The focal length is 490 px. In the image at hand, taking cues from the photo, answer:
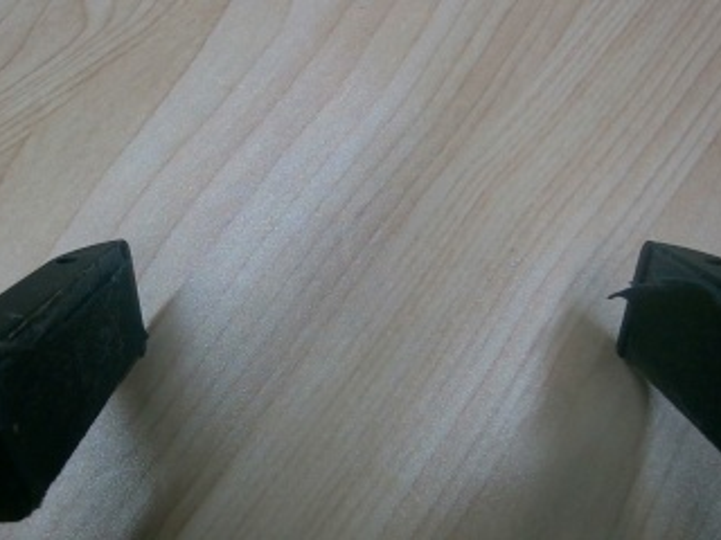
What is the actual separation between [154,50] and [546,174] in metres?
0.10

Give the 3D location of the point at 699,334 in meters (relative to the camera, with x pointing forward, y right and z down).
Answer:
(0.072, 0.049, 0.009)

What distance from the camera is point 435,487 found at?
0.285 feet

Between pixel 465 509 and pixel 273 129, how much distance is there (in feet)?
0.29

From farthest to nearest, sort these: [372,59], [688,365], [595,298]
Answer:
[372,59]
[595,298]
[688,365]

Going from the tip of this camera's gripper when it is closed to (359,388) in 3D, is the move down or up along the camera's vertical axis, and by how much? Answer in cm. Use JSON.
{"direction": "down", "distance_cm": 2.0}

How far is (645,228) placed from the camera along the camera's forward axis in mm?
108

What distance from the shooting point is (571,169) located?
113 mm

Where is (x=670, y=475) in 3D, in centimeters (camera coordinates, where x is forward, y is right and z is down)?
(8.9, 5.6, 3.7)

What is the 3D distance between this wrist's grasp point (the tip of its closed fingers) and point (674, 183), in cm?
6.8

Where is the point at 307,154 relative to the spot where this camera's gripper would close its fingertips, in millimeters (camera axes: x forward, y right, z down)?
(0, -19, -29)

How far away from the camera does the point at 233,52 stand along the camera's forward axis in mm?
123

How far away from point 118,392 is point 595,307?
9.6 cm

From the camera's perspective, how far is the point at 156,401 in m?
0.09

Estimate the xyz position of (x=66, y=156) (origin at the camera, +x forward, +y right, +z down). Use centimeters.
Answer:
(11.0, -6.8, -2.6)

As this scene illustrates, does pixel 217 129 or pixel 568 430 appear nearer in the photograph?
pixel 568 430

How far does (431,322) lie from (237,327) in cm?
3.8

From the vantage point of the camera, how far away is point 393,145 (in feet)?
0.37

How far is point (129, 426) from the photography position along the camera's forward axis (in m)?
0.09

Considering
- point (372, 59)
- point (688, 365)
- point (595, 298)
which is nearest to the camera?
point (688, 365)

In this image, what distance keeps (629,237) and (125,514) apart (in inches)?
4.46

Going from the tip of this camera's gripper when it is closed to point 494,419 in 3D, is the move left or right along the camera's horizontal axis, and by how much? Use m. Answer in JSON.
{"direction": "right", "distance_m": 0.018}

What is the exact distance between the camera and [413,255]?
10.3 cm

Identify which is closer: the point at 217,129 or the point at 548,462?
the point at 548,462

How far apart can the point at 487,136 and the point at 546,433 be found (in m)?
0.07

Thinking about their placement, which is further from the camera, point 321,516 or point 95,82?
point 95,82

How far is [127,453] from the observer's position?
87mm
